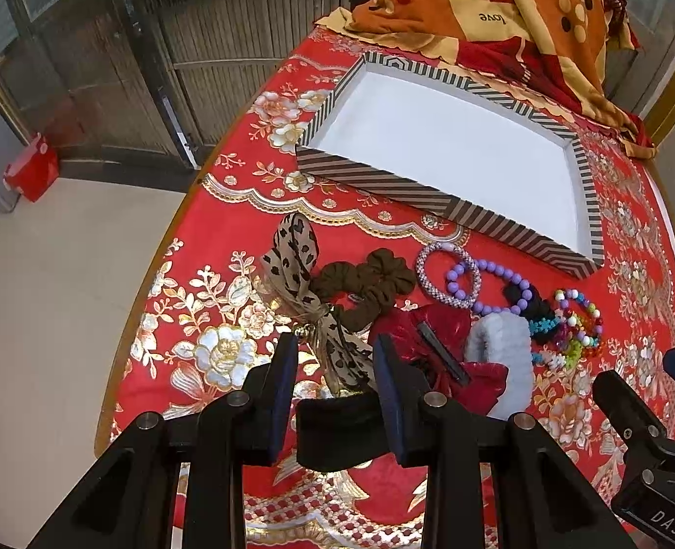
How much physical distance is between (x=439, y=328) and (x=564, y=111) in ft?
1.71

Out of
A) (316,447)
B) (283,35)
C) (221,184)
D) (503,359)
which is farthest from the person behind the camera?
(283,35)

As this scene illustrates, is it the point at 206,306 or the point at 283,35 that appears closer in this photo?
the point at 206,306

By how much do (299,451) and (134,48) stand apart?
3.987 feet

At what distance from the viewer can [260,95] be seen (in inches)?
12.41

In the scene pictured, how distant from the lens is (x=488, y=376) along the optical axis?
17.3cm

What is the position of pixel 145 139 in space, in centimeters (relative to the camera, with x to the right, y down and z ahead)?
(-91.1, -63.6, 112.0)

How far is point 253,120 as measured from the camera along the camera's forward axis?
0.983 ft

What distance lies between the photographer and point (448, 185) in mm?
284

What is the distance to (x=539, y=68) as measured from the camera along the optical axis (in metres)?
0.39

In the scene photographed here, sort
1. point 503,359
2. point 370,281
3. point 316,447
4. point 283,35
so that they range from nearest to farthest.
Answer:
1. point 316,447
2. point 503,359
3. point 370,281
4. point 283,35

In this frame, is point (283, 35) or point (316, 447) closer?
point (316, 447)

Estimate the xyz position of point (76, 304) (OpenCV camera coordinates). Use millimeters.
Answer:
(-1238, 149, 1038)

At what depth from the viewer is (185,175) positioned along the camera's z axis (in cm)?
129.4

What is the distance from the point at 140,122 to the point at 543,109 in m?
1.43

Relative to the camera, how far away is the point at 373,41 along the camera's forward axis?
411 millimetres

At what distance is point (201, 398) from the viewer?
0.665ft

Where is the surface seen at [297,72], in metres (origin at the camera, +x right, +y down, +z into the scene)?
(-0.055, -0.280, 0.351)

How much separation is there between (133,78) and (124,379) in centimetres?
114.7

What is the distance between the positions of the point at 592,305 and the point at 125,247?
1568mm

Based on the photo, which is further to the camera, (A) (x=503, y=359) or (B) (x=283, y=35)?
(B) (x=283, y=35)

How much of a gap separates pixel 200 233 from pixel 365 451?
0.22 metres

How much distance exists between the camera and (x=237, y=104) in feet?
3.14
